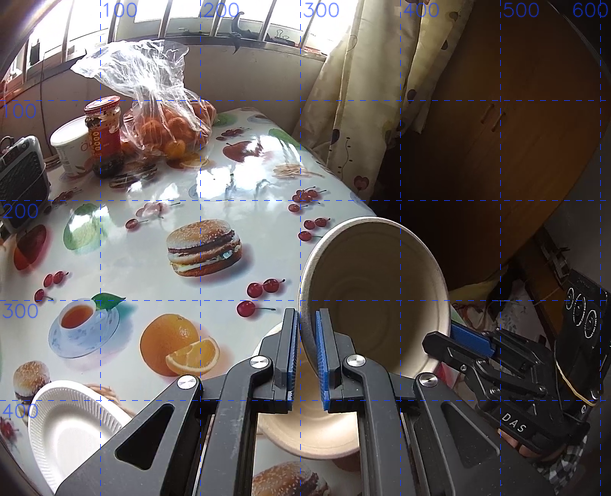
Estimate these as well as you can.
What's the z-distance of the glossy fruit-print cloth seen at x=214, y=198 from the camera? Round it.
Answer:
Approx. 33 cm
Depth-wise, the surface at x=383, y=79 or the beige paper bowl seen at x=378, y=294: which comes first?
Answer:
The beige paper bowl seen at x=378, y=294
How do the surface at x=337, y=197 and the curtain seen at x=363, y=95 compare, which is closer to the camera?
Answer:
The surface at x=337, y=197
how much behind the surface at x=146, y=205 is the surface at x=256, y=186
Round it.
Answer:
Approx. 9 cm
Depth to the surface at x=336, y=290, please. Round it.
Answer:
Approx. 18 cm
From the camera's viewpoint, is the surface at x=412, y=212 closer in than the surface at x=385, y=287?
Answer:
Nope
